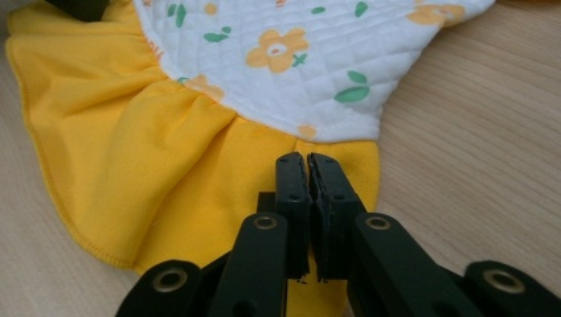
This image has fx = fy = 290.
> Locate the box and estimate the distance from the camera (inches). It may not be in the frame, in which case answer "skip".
skip
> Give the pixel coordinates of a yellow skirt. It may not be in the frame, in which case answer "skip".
(134, 151)
